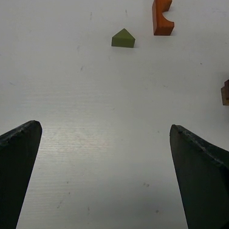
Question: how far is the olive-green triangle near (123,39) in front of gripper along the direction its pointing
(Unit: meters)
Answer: 0.245 m

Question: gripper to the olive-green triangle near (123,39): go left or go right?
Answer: right

